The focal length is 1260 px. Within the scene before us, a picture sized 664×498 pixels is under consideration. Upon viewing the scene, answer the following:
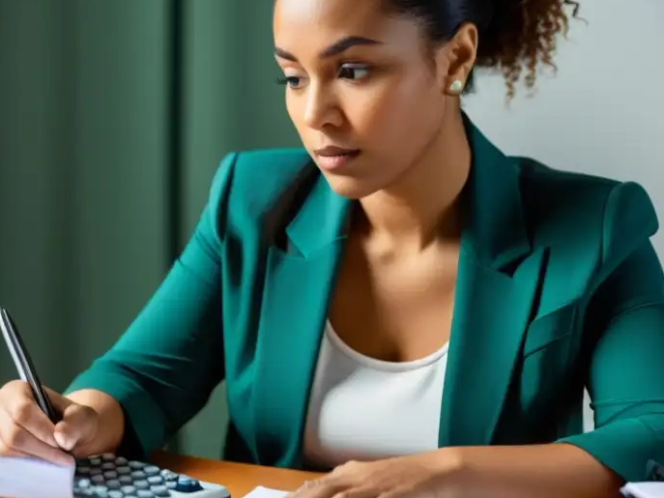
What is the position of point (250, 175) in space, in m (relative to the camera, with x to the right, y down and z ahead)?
(-0.11, -0.10, 1.68)

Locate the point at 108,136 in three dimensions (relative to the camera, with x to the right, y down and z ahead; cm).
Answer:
(-50, -25, 282)

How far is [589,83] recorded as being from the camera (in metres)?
2.69

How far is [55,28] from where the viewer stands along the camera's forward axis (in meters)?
2.84

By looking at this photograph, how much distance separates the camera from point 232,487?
4.15ft

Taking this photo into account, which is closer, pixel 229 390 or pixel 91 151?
pixel 229 390

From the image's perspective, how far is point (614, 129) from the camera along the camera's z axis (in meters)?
2.69

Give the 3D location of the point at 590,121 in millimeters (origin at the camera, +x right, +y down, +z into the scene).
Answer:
(549, -272, 2696)

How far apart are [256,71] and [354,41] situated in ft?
4.55

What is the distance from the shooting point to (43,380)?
2.99m

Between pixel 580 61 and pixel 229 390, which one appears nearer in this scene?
pixel 229 390

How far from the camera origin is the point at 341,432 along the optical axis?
152cm

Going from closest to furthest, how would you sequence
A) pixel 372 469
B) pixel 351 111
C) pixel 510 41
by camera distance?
pixel 372 469, pixel 351 111, pixel 510 41

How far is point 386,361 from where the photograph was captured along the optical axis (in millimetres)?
1552

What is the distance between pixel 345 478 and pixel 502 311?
0.41 m

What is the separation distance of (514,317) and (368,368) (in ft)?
0.63

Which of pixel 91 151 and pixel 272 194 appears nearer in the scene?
pixel 272 194

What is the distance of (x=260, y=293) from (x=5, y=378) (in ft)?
5.08

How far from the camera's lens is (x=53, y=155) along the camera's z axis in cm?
288

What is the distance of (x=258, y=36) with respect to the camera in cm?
276

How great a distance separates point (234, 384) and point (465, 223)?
0.35 meters

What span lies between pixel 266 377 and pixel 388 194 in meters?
0.28

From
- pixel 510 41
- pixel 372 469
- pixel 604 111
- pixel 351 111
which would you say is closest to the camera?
pixel 372 469
